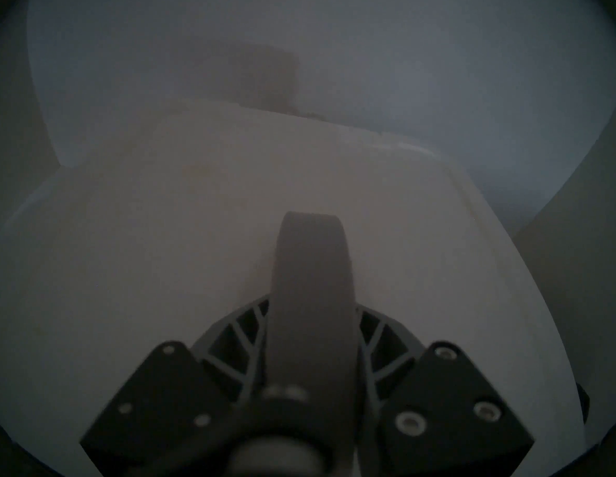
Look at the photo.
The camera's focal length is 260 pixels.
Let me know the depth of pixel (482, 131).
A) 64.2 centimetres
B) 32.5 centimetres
B)
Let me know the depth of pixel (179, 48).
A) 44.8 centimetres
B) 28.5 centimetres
B)
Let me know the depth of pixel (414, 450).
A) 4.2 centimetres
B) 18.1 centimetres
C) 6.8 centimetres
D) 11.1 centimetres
A)
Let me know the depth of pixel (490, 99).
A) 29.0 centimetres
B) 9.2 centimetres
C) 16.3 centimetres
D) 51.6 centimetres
A)
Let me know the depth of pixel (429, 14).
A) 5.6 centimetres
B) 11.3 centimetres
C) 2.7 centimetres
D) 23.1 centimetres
D)
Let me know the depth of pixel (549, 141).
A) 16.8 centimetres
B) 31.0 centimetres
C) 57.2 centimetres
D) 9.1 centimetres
B)
